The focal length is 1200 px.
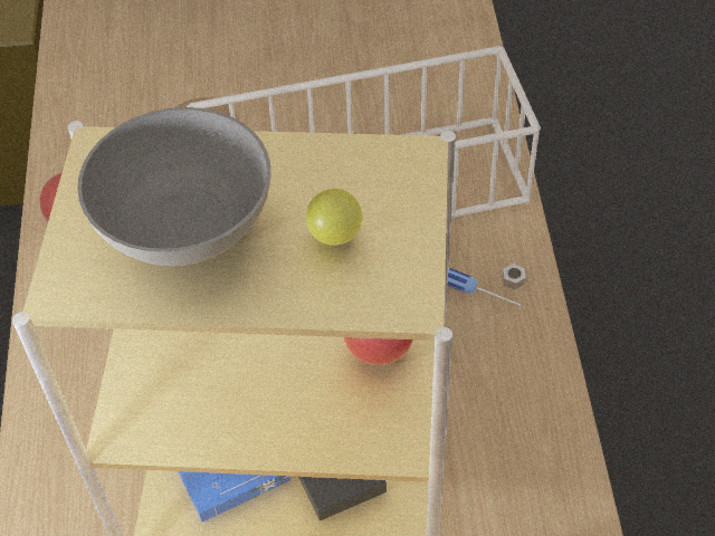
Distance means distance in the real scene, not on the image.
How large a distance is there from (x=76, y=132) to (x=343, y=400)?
33.4 cm

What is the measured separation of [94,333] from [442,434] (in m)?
0.598

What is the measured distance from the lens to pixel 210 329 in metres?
0.878

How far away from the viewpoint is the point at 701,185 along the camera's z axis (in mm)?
2390

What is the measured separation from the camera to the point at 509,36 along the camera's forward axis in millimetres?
2671

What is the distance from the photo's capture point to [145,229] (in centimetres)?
92.5

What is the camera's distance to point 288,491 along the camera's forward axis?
50.39 inches

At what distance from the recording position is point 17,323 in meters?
0.880

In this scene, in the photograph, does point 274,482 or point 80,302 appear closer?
point 80,302

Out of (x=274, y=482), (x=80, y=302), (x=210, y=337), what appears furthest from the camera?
(x=274, y=482)

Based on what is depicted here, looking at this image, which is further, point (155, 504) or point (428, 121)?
point (428, 121)

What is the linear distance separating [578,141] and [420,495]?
1.357m

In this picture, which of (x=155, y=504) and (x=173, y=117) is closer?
(x=173, y=117)

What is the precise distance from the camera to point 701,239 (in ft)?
7.572

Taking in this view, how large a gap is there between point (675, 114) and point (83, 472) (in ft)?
5.854

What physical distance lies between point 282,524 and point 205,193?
454 mm

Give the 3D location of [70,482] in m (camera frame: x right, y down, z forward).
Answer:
(-0.312, 0.234, 1.306)

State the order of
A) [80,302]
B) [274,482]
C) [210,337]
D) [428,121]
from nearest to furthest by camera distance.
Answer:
1. [80,302]
2. [210,337]
3. [274,482]
4. [428,121]

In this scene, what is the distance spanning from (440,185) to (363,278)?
10.9cm

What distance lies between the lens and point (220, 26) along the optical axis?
1751 millimetres

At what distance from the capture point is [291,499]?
50.17 inches

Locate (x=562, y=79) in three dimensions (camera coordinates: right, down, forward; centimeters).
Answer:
(44.2, -40.5, 258.3)

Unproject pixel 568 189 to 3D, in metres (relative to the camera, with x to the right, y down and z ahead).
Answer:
(0.420, -0.157, 2.394)
